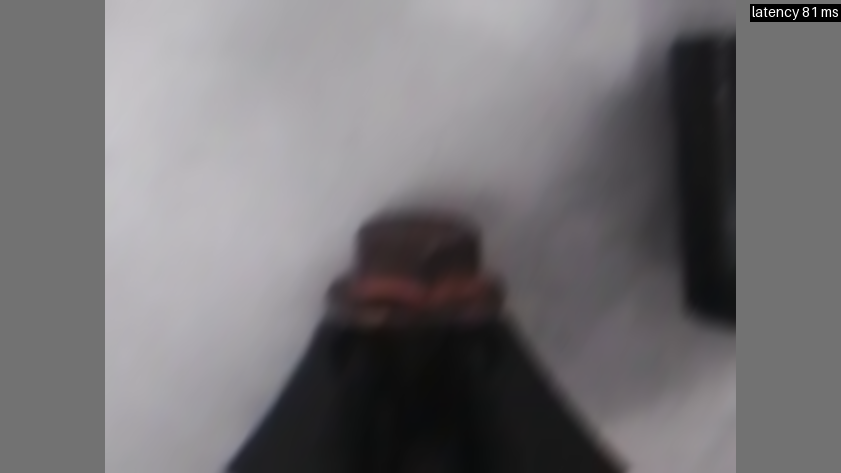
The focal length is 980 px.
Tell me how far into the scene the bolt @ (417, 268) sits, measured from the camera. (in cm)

10.9

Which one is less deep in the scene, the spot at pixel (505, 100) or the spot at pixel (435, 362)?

spot at pixel (435, 362)

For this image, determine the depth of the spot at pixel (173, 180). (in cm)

13.5

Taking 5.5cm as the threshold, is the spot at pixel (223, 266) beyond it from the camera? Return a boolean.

true

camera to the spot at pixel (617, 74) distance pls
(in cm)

13.3

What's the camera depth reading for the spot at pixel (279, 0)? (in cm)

13.0

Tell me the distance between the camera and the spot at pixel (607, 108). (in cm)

13.4

